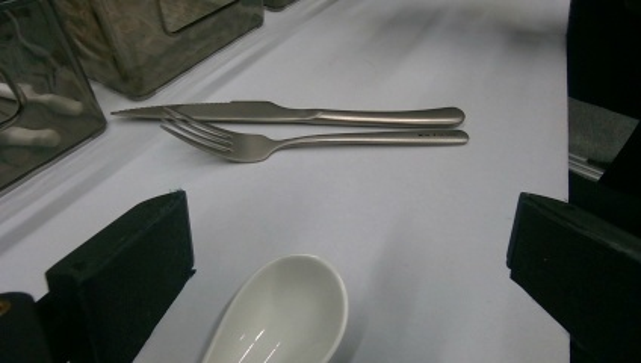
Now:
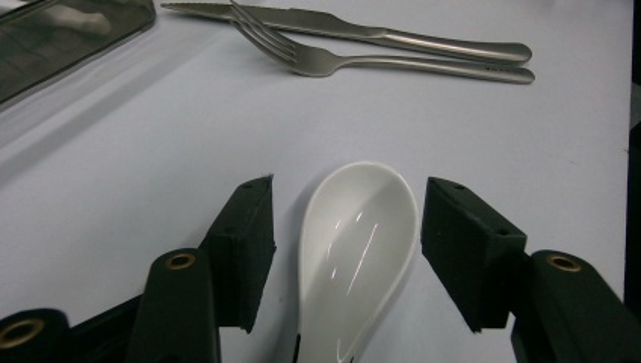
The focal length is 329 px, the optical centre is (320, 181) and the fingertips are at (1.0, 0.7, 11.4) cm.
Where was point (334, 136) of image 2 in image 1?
[264, 220]
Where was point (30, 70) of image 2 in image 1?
out of view
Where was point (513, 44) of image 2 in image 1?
[445, 109]
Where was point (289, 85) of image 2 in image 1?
[224, 173]
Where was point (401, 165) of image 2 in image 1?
[331, 242]
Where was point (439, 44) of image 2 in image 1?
[372, 118]
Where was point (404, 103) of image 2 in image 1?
[337, 178]
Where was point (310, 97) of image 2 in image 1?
[244, 183]
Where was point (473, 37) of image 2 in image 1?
[407, 106]
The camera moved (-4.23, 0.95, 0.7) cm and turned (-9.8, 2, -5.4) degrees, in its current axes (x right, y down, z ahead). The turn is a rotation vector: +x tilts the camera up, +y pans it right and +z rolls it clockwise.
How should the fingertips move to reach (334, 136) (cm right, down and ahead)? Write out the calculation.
Same point in image 1: (264, 220)
Lens distortion: small
Without the rotation = (264, 220) rotated by (9.8, -2, 5.4) degrees = (252, 158)
Shift in x = 252 - 334 = -82 px
Pixels from centre = 252 - 320 = -68 px
Depth = (focal length * move right - pixels from centre * move ahead) / shift = (329 * (-4.23) - (-68) * 0.7) / (-82) = (-1391.67 - (-47.6)) / (-82) = -1344.07 / (-82) = 16.4 cm
Right of the camera = (x - centre x) * depth / focal length = (334 - 320) * 16.4 / 329 = 0.7 cm
Down from the camera = (y - centre y) * depth / focal length = (136 - 181) * 16.4 / 329 = -2.2 cm
From the fingertips = (right, down, depth) - fingertips = (0.7, -2.2, 16.4) - (1.0, 0.7, 11.4) = (-0.3, -2.9, 5.0) cm
Between the fingers? no
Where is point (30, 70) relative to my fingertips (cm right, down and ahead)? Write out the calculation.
Same point in image 1: out of view, so can't triangulate
Estimated depth ≈ 13.8 cm
Right of the camera = (x - centre x) * depth / focal length = (30 - 320) * 13.8 / 329 = -12.2 cm
Down from the camera = (y - centre y) * depth / focal length = (70 - 181) * 13.8 / 329 = -4.7 cm
From the fingertips = (right, down, depth) - fingertips = (-12.2, -4.7, 13.8) - (1.0, 0.7, 11.4) = (-13.2, -5.4, 2.4) cm
Between the fingers? no
